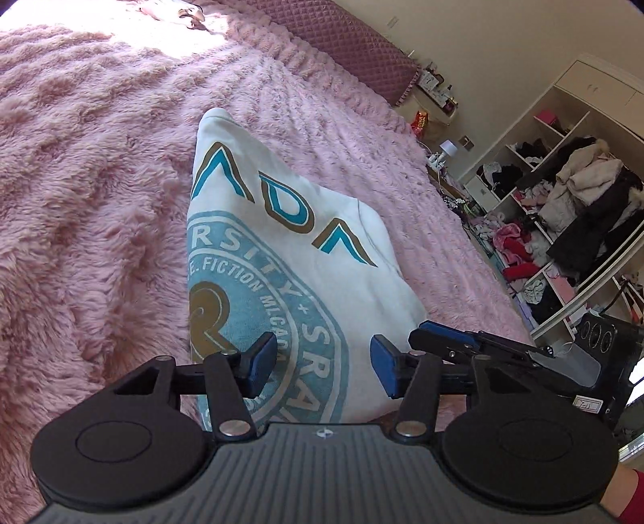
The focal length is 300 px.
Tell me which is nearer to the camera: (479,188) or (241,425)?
(241,425)

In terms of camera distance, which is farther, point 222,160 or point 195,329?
point 222,160

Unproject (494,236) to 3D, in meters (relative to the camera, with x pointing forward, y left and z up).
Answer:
(2.245, -1.448, 0.265)

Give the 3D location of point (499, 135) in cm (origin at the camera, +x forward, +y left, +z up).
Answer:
(235.0, -171.9, 128.4)

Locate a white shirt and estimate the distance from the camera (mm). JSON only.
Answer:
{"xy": [290, 250], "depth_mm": 250}

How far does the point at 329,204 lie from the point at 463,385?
12.68 inches

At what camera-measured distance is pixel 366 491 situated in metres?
0.043

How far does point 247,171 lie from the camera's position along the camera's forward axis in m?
0.278

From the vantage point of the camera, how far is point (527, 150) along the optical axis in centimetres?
231.7

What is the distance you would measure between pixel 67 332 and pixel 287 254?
0.175m

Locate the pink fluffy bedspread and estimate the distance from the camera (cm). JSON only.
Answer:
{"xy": [101, 181], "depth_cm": 18.8}

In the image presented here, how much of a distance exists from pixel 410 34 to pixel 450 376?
2.456m

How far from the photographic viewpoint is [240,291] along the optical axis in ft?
0.599

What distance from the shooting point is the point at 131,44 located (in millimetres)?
388

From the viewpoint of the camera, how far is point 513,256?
206.4cm

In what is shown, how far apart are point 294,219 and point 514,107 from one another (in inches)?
117.33

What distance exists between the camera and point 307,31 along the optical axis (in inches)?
55.71

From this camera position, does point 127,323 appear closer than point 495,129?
Yes

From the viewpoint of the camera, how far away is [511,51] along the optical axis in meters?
1.691
